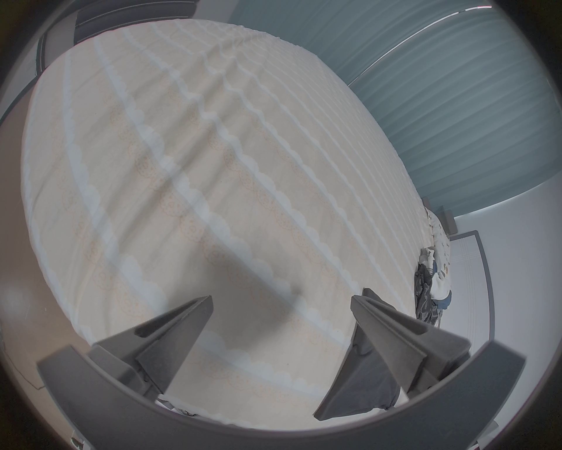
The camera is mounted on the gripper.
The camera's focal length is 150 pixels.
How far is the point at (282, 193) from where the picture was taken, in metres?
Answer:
about 0.179 metres
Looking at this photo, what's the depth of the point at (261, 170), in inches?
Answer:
about 6.7 inches
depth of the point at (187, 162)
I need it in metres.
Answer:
about 0.121 metres
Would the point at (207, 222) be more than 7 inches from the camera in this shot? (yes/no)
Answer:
no
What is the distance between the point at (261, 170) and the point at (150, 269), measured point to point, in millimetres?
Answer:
about 147 millimetres
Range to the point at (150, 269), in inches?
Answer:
about 3.5 inches
